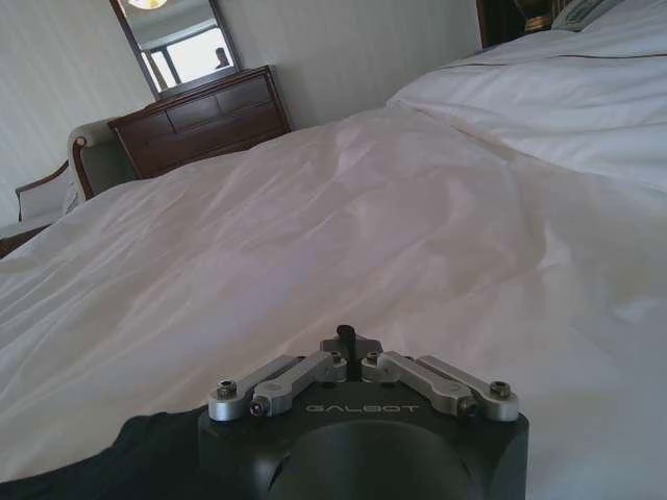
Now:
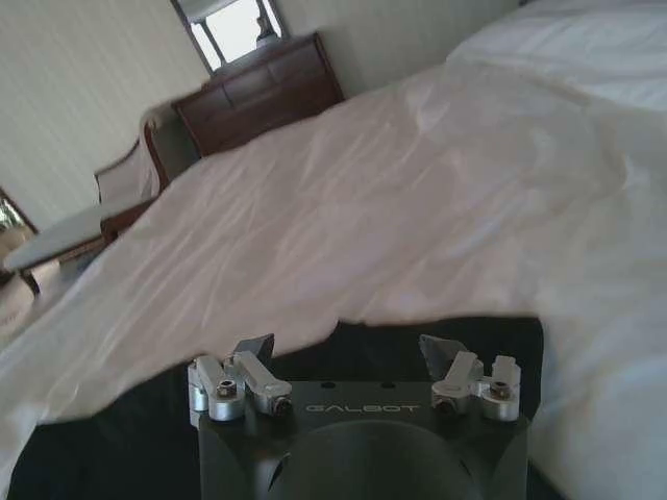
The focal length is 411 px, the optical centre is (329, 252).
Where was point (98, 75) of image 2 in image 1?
[30, 85]
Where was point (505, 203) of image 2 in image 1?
[404, 271]
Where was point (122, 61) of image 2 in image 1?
[59, 74]
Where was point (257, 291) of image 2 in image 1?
[79, 366]
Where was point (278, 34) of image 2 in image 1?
[232, 65]
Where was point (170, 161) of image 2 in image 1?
[101, 183]
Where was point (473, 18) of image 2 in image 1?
[423, 70]
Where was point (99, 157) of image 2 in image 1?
[25, 174]
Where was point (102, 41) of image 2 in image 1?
[38, 50]
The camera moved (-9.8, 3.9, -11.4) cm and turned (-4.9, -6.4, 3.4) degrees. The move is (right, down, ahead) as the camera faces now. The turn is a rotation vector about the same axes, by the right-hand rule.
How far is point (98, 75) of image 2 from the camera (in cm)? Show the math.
Same point in image 1: (30, 85)
Lens distortion: small
Without the rotation = (30, 85) rotated by (4.9, 6.4, -3.4) degrees = (76, 73)
Shift in x = 76 - 98 = -22 px
Pixels from centre = 76 - 329 = -253 px
Depth = (focal length * move right - pixels from centre * move ahead) / shift = (411 * (-9.8) - (-253) * (-11.4)) / (-22) = (-4027.8 - 2884.2) / (-22) = -6912 / (-22) = 314.2 cm
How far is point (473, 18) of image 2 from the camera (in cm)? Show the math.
Same point in image 1: (423, 70)
Lens distortion: small
Without the rotation = (423, 70) rotated by (4.9, 6.4, -3.4) degrees = (465, 12)
Shift in x = 465 - 473 = -8 px, too small to triangulate
Depth ≈ 290.0 cm
